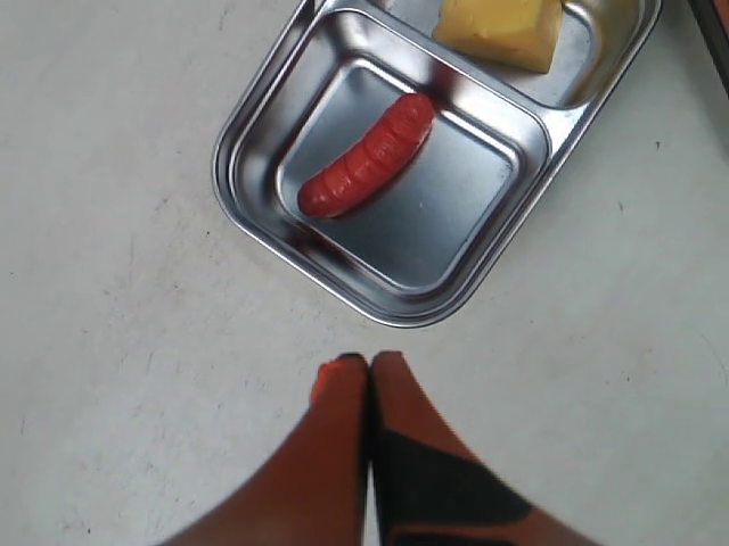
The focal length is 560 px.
Question: If the camera image were flipped horizontally, on which side of the cheese would the sausage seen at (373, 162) appear, left or right? Answer in JSON.
Answer: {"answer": "right"}

Question: To blur out the cheese for privacy, which half of the image should I blur, left or right? Answer in JSON.
Answer: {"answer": "right"}

Question: If this photo were turned upside down, which would then appear lower in it: the sausage or the cheese? Answer in JSON.
Answer: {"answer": "the cheese"}

